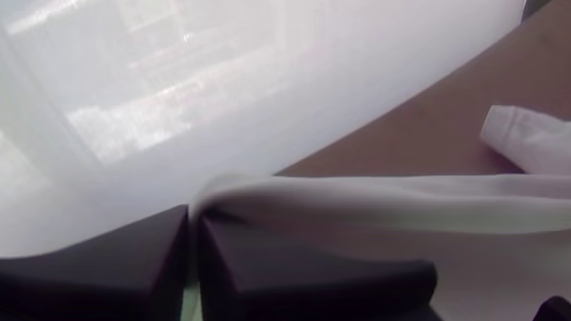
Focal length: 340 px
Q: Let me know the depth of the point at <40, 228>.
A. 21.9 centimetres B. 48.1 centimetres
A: B
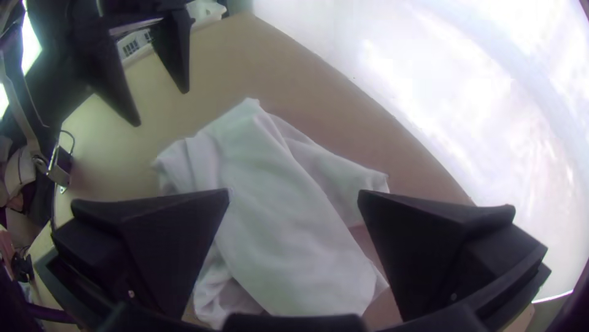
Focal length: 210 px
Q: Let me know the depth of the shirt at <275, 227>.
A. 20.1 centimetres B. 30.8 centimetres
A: A
